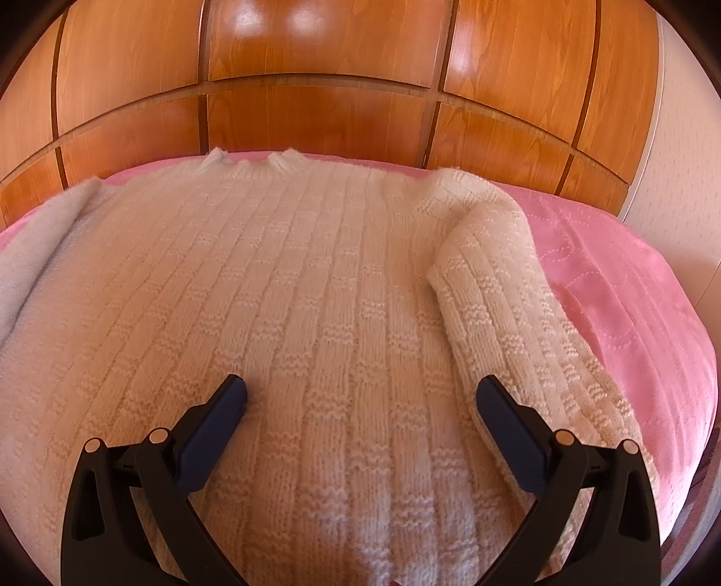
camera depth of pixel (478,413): 10 cm
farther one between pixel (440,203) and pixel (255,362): Pixel (440,203)
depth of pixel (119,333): 11 cm
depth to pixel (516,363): 11 cm
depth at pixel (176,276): 15 cm
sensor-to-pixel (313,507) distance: 7 cm
